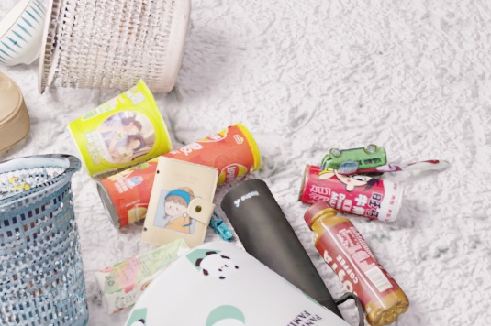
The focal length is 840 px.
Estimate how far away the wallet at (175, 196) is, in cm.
108.8
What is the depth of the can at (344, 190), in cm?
111.8
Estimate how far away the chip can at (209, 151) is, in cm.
113.1
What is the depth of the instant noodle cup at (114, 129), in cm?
115.8
